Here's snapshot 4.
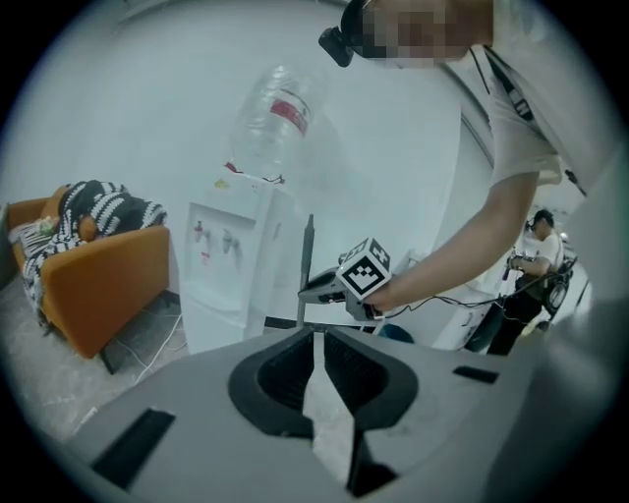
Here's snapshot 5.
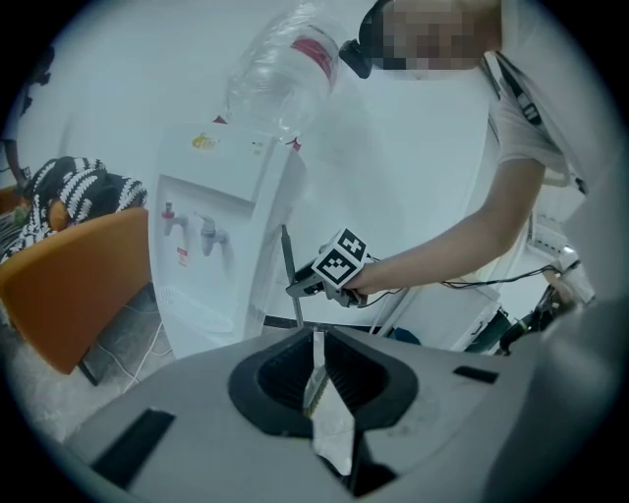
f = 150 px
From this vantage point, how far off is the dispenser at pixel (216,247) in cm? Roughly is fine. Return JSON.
{"answer_cm": 26}
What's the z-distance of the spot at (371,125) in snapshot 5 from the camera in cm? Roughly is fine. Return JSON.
{"answer_cm": 51}
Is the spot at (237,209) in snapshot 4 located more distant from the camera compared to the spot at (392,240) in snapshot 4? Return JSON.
{"answer": false}
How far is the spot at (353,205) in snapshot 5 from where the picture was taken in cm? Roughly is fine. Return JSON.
{"answer_cm": 65}
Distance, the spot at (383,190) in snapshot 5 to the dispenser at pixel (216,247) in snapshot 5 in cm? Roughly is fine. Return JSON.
{"answer_cm": 71}
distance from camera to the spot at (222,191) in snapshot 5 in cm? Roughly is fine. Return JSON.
{"answer_cm": 20}
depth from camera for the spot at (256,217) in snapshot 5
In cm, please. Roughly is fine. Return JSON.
{"answer_cm": 22}
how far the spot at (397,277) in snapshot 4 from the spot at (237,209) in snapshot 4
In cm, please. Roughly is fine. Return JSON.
{"answer_cm": 41}
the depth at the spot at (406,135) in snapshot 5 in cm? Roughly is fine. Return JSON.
{"answer_cm": 55}
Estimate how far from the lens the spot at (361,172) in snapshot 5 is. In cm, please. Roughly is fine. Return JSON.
{"answer_cm": 60}
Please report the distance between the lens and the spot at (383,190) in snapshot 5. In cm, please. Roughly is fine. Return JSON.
{"answer_cm": 65}
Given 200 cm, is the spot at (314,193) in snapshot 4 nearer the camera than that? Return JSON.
{"answer": true}
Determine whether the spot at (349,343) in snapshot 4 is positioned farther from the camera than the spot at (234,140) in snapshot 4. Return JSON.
{"answer": false}
